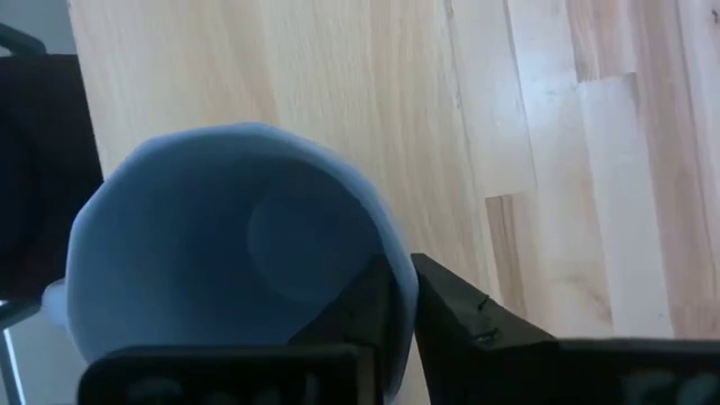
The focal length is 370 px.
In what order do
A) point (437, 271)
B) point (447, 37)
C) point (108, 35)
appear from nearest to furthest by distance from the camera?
point (437, 271) < point (447, 37) < point (108, 35)

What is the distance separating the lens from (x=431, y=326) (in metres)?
0.083

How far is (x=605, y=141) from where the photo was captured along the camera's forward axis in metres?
0.296

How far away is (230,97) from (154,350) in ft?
0.562

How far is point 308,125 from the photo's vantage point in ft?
0.591

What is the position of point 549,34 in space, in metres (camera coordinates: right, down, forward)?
(0.154, -0.139, 0.296)

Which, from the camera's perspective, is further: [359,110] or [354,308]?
[359,110]

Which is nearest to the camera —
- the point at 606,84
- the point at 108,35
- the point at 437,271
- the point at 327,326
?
the point at 327,326

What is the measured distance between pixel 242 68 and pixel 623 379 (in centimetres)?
19.1

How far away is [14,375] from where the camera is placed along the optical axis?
125.6 cm

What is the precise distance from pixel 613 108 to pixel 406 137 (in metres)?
0.223

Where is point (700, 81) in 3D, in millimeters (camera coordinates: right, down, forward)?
(265, -95, 282)

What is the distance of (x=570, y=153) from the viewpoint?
0.986ft

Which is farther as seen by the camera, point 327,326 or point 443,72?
point 443,72

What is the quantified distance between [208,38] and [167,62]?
1.03 inches

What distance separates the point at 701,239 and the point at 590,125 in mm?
127

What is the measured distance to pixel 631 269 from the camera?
0.301 m

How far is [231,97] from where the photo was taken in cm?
18.5

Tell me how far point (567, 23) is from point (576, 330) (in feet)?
0.845

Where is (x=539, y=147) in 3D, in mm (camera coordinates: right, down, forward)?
(149, -47, 304)

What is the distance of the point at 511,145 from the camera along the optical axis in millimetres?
307

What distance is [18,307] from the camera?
77.4 centimetres

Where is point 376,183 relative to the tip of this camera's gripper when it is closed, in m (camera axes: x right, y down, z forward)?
(-0.003, -0.028, 0.068)

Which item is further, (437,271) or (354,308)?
(437,271)

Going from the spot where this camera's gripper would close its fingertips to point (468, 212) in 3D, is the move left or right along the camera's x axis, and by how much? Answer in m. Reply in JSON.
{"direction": "right", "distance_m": 0.040}

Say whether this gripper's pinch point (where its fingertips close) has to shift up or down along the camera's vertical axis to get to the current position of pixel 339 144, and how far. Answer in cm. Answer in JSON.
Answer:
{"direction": "up", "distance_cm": 4.7}

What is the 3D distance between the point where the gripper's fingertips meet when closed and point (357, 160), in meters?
0.081
